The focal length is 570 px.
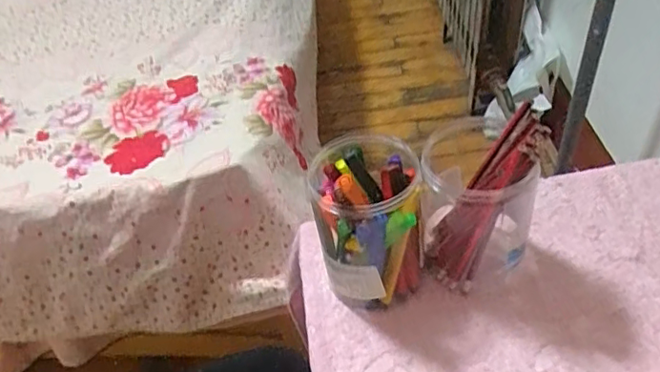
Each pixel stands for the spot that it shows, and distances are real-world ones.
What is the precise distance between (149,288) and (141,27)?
29.61 inches

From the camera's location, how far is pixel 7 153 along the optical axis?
3.161ft

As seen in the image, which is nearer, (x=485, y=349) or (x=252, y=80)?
(x=485, y=349)

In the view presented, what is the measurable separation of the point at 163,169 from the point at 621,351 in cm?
64.0

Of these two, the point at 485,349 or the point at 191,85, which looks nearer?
the point at 485,349

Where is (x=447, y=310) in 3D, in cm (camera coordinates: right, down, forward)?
(11.5, 12.1, 55.8)

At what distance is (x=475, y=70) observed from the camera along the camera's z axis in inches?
64.33

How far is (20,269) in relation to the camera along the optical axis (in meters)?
0.851

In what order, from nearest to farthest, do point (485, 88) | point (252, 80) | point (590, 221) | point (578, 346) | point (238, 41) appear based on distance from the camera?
point (578, 346)
point (590, 221)
point (252, 80)
point (238, 41)
point (485, 88)

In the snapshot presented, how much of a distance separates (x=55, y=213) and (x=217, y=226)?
0.228 meters

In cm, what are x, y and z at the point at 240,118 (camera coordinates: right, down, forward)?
(-14.3, -10.8, 91.9)

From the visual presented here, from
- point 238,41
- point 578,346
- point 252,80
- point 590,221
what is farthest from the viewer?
point 238,41

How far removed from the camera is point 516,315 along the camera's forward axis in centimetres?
54.6

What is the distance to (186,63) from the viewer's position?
1.085m

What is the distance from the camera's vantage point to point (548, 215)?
62.8 centimetres

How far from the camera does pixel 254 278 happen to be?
87.4cm

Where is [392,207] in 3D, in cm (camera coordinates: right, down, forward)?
(5.3, 1.8, 48.7)

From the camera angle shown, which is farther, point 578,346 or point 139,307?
point 139,307

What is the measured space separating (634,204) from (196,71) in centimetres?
77.8

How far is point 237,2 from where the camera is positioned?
50.09 inches

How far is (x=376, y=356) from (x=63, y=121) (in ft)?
2.446

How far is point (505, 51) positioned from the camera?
157.4 cm

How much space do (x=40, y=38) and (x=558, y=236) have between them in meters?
1.245
